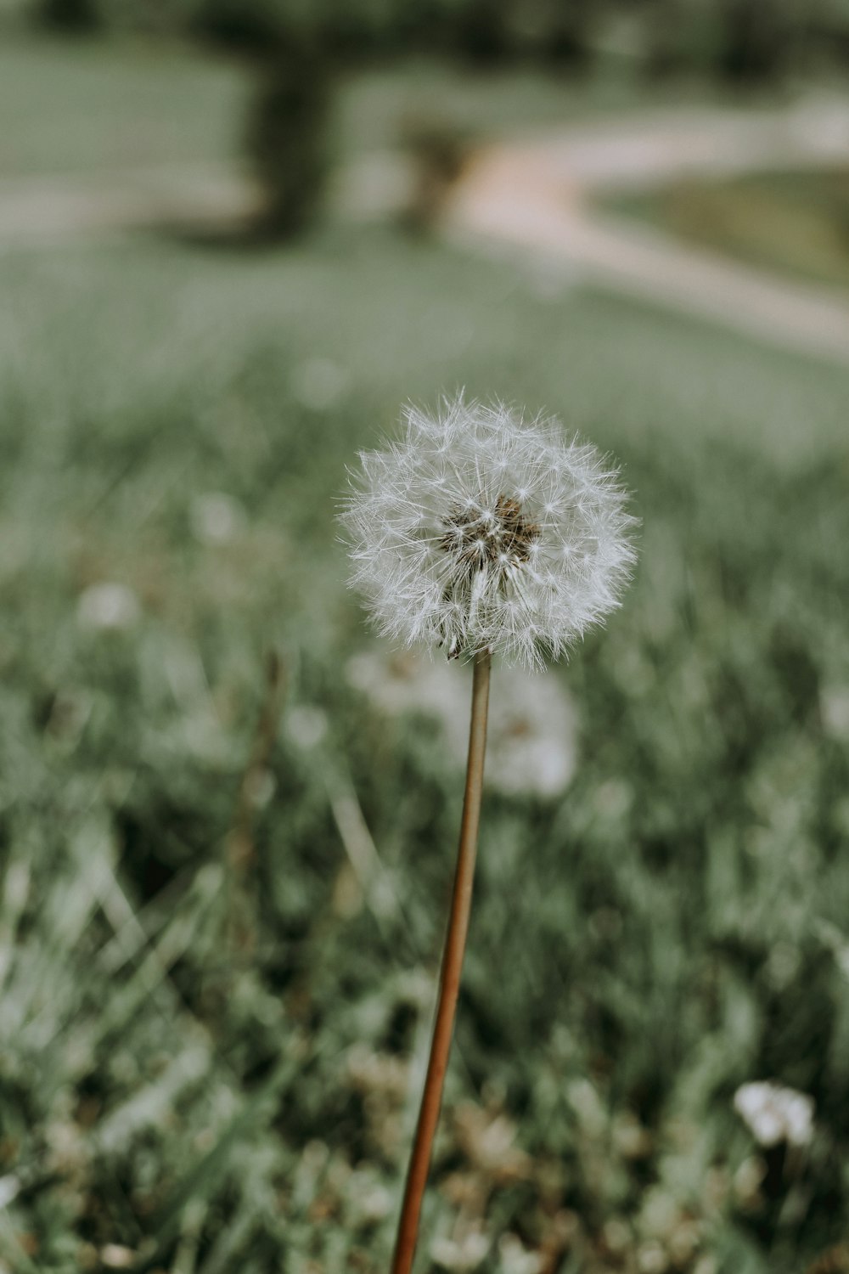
<question>The white dandelion seed seen at (489, 534) — how wide is it in reality? Roughly is fine.</question>
<answer>46 mm</answer>
<question>Can you tell how far the white dandelion seed seen at (489, 534) is from the camera? Roughly is fine.</question>
<answer>247 mm</answer>
<question>What length does the dandelion seed head center have? Roughly is fine.</question>
<answer>15 mm</answer>
